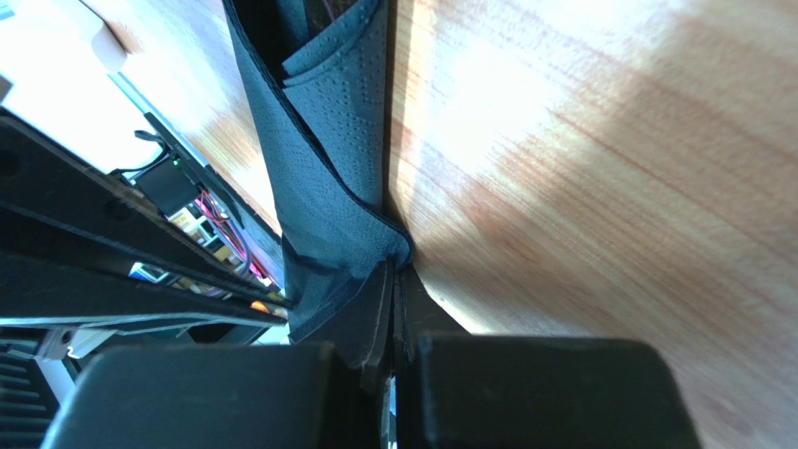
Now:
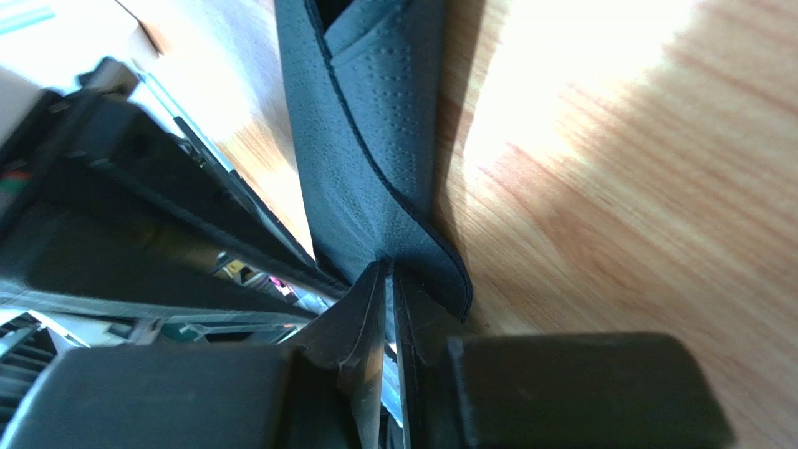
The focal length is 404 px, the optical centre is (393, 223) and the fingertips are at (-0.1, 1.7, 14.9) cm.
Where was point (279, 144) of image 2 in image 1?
[252, 143]
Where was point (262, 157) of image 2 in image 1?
[236, 154]
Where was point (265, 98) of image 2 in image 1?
[236, 102]
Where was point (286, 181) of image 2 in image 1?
[260, 178]
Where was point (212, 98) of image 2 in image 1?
[184, 97]
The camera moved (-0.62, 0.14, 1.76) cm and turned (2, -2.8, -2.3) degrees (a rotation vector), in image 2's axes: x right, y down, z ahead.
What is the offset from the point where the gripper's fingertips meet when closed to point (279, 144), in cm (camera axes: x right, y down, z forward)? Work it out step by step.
In image 1: (252, 143)
Lens distortion: small, but the parallax is too slight for a reliable depth
Estimated depth: about 19.9 cm
Right of the camera = (x - centre x) * depth / focal length = (279 - 393) * 19.9 / 404 = -5.6 cm
Down from the camera = (y - centre y) * depth / focal length = (144 - 223) * 19.9 / 404 = -3.9 cm
Offset = (right, down, depth) - fingertips = (-5.6, -3.9, 19.9) - (-0.1, 1.7, 14.9) = (-5.5, -5.6, 5.0) cm
Would the fingertips close on that exact spot? no
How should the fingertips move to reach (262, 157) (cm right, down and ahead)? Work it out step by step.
In image 1: (236, 154)
Lens distortion: small
With the camera's turn undone = (236, 154) rotated by (-2, 2.8, 2.3) degrees = (262, 164)
Shift in y = 164 - 157 = 7 px, too small to triangulate
Estimated depth: about 25.4 cm
Right of the camera = (x - centre x) * depth / focal length = (262 - 393) * 25.4 / 404 = -8.2 cm
Down from the camera = (y - centre y) * depth / focal length = (157 - 223) * 25.4 / 404 = -4.1 cm
Offset = (right, down, depth) - fingertips = (-8.2, -4.1, 25.4) - (-0.1, 1.7, 14.9) = (-8.1, -5.8, 10.5) cm
Would the fingertips close on that exact spot? no
